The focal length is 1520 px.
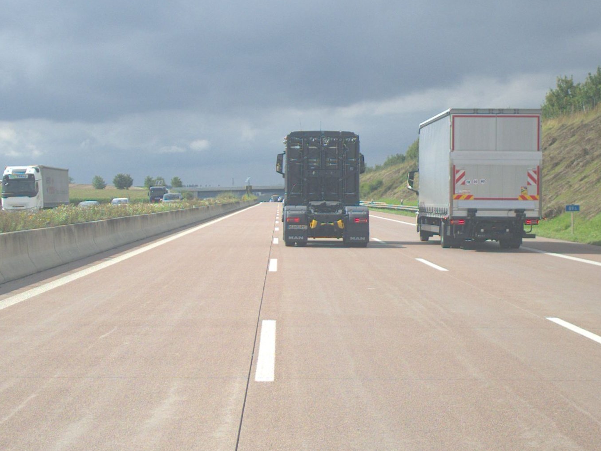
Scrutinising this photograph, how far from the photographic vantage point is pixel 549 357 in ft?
47.6

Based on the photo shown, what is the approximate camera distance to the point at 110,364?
13.5 meters

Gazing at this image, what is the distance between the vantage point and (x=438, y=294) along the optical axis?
23.3 meters

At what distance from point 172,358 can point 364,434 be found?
15.1 ft

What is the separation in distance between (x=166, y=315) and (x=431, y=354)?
5.10m

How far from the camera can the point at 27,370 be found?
42.8ft

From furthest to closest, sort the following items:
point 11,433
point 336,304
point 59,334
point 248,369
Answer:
1. point 336,304
2. point 59,334
3. point 248,369
4. point 11,433

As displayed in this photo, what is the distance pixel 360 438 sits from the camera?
31.4 ft

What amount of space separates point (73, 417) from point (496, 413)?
2964 millimetres

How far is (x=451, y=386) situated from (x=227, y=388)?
5.82 feet

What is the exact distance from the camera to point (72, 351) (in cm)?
1453

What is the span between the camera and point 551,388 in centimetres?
1220

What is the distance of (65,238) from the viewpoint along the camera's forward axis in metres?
32.5

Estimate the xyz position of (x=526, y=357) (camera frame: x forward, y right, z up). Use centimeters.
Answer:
(1451, 214, -124)

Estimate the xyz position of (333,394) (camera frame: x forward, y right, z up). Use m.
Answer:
(11.70, 0.25, -1.29)

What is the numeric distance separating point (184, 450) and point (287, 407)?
6.52 ft

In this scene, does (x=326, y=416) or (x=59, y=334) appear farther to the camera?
(x=59, y=334)

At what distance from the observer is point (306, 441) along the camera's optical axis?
9.46 m

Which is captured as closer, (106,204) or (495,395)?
(495,395)

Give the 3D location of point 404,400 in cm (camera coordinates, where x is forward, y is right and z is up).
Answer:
(1142, 78, -130)

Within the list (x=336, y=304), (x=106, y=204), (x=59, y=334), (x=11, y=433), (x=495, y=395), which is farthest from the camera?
(x=106, y=204)

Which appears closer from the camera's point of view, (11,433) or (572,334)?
(11,433)

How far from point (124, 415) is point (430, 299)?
39.3ft
